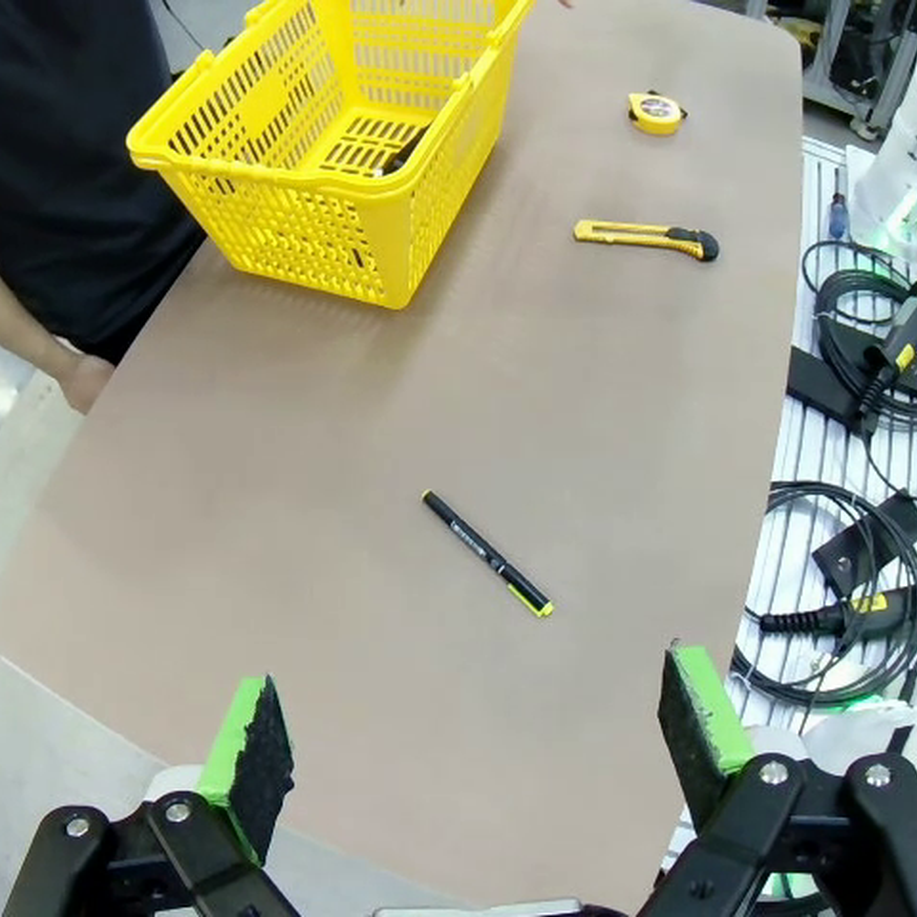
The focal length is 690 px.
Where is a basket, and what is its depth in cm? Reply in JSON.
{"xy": [279, 138], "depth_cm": 65.6}
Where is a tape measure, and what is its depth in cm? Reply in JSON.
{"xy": [652, 109], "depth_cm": 70.4}
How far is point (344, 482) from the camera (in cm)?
55.4
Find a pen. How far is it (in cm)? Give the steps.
Pixel: (465, 533)
Edge pixels: (425, 491), (548, 614)
Size in pixels = √((548 - 425)² + (614 - 491)²) = 174 px
True size ≈ 13.4 cm
Distance from the camera = focal length × true size / size in pixels = 690 × 13.4 / 174 = 53.1 cm
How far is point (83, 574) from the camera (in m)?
0.54
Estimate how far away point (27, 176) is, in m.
0.59
